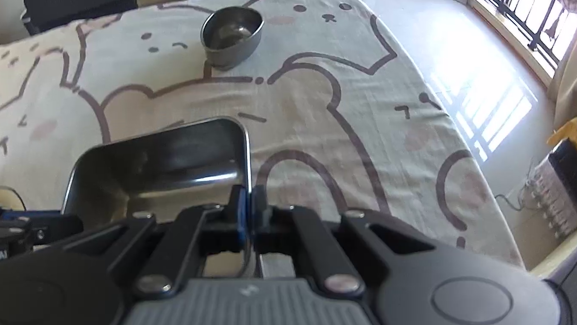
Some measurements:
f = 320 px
1. The round steel bowl located at (x=232, y=32) width? Give it in millimetres. Leave out the unit.
98
2. camera to the round steel bowl located at (x=232, y=32) distance pls
Give it in millimetres. Leave out the unit.
485
